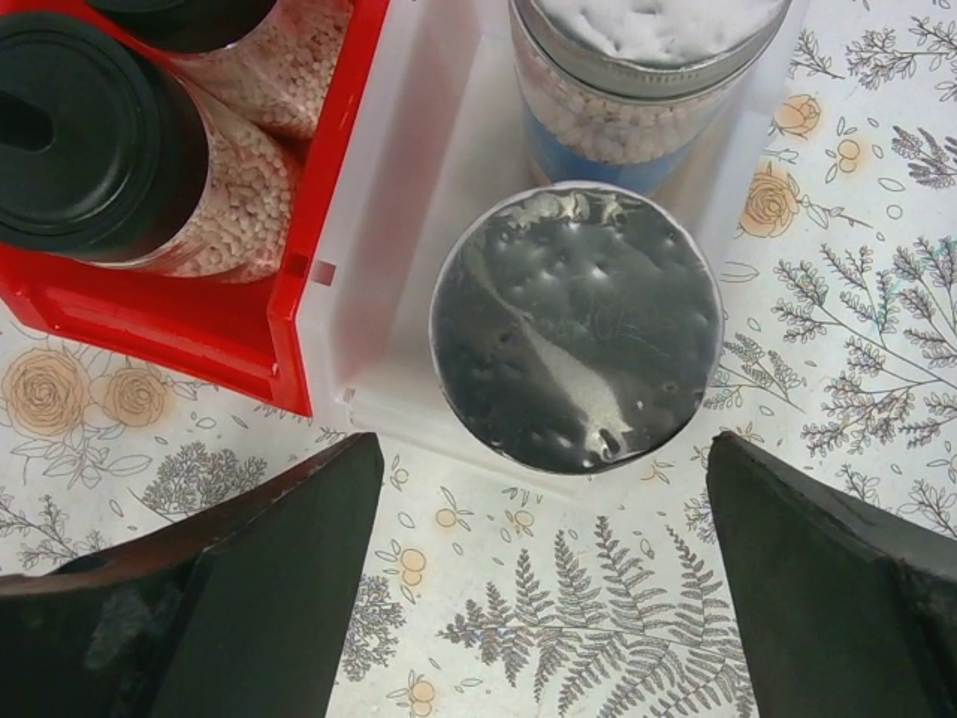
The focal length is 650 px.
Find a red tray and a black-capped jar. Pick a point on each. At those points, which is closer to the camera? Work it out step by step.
Red tray: at (205, 328), depth ~ 23.9 cm
Black-capped jar: at (153, 193), depth ~ 17.0 cm
Depths: 17.0 < 23.9
Answer: black-capped jar
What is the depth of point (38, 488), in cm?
28.6
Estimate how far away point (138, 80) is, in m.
0.17
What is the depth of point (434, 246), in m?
0.27
